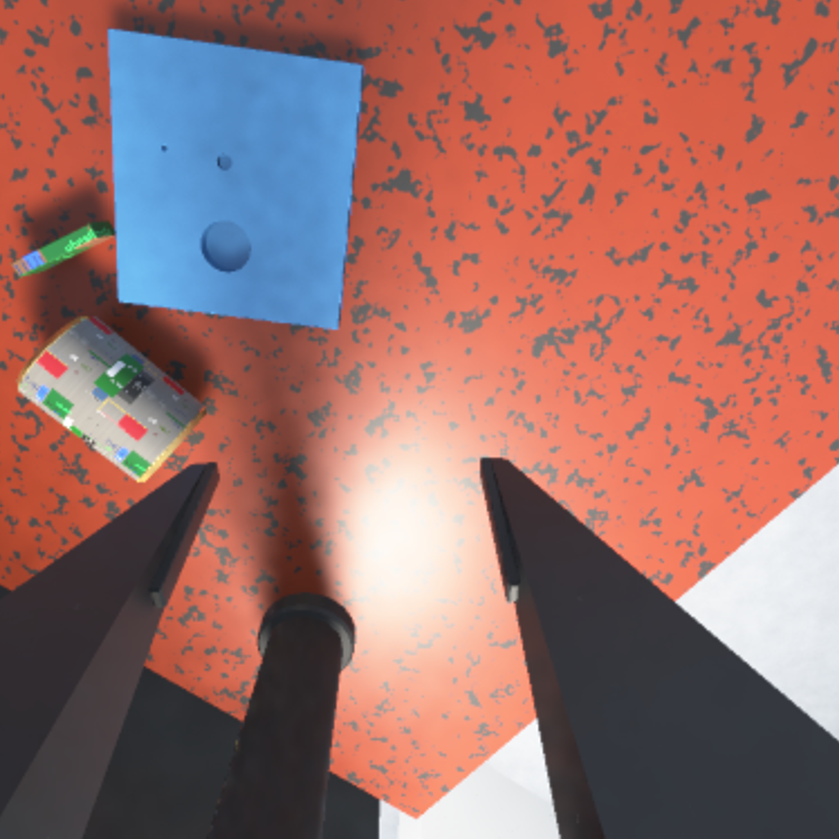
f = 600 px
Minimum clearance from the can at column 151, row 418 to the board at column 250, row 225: 19 millimetres
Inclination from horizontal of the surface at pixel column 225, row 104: 0 degrees
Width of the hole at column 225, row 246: 36 millimetres
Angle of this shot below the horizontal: 68 degrees
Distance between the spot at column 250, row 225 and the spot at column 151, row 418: 152 millimetres
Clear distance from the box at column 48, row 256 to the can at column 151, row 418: 41 millimetres
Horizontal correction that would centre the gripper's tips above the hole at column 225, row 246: 118 millimetres
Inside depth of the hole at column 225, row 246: 13 millimetres
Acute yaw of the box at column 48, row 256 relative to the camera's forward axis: 70 degrees
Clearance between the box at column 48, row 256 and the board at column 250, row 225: 6 millimetres
